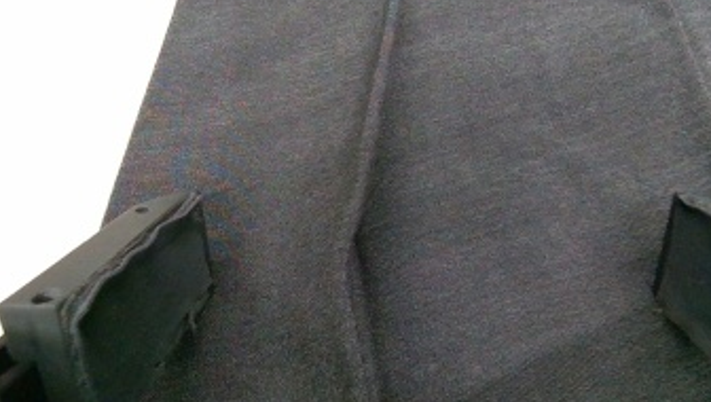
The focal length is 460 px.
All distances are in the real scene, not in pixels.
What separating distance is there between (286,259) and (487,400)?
55mm

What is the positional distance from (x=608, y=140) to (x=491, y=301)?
0.060 m

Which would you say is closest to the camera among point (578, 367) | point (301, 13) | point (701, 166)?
point (578, 367)

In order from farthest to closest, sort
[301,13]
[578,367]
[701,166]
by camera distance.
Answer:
[301,13]
[701,166]
[578,367]

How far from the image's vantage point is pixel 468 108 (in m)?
0.131

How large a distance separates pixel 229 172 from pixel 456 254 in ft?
0.208

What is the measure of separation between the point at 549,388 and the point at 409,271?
0.126 feet

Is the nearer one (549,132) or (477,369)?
(477,369)

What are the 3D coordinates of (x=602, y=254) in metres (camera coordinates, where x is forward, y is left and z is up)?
(0.107, -0.060, -0.013)

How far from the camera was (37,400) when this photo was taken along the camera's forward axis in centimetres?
6.3

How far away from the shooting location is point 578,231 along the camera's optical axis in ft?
0.363

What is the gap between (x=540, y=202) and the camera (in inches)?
4.55

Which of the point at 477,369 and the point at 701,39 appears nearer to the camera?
the point at 477,369

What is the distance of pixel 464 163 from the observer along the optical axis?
12.3 cm

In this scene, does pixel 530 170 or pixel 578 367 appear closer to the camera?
pixel 578 367

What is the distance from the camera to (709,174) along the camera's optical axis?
113mm

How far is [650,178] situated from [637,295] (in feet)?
0.113

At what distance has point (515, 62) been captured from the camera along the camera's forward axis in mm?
139

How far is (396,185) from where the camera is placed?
0.400ft

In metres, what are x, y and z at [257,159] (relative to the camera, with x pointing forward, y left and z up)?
(0.128, 0.027, 0.011)

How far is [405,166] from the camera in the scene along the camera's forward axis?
12.4 cm

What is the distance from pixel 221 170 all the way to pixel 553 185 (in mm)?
89

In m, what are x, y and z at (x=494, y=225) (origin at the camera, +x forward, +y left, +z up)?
(0.113, -0.035, -0.006)
